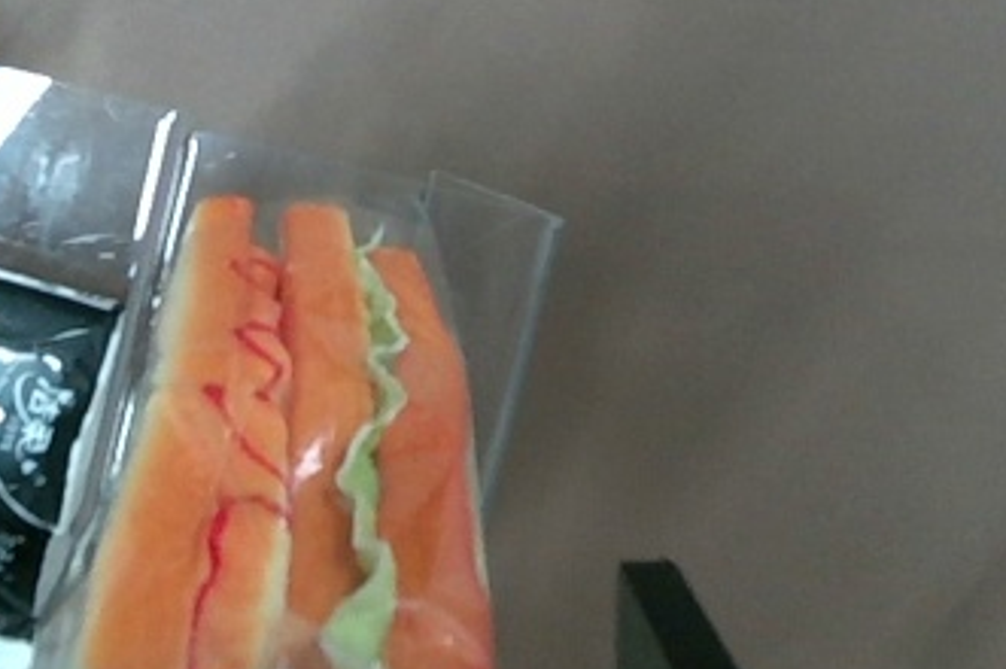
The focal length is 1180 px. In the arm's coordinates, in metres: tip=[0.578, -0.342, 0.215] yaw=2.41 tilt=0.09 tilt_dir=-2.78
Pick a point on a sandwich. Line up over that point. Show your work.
Sandwich: pixel (287, 533)
Spot straight below the gripper: (283, 574)
Gap right in the picture ≈ 0.001 m
Gap up in the picture ≈ 0.008 m
Picture right, in the arm's axes = (cos(yaw), sin(yaw)) = (cos(2.41), sin(2.41)) = (-0.744, 0.668)
Picture up, in the arm's axes = (-sin(yaw), cos(yaw)) = (-0.668, -0.744)
Move = gap right * picture right + gap up * picture up = 0.001 * (-0.744, 0.668) + 0.008 * (-0.668, -0.744) = (-0.006, -0.005) m
Target = tip + move = (0.578, -0.342) + (-0.006, -0.005) = (0.572, -0.347) m
Distance to move = sqrt((-0.006)^2 + (-0.005)^2) = 0.008 m
Already lined up (within 0.02 m)? 0.008 < 0.02, so yes
